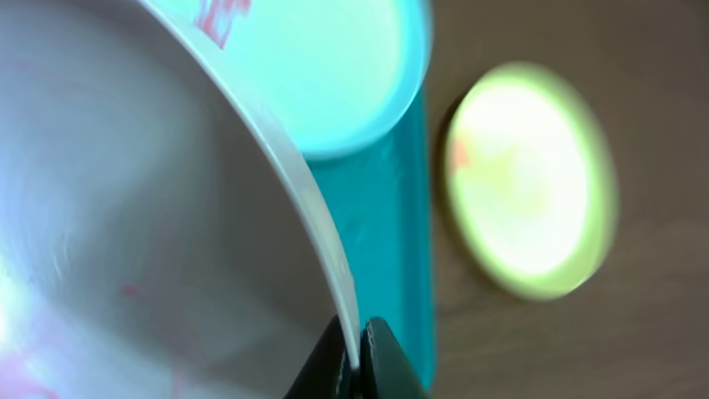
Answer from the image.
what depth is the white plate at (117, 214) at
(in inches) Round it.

5in

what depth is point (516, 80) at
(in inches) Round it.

14in

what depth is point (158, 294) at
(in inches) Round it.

5in

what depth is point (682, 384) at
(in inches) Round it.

16in

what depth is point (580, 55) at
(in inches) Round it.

17in

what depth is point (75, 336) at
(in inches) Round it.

6in

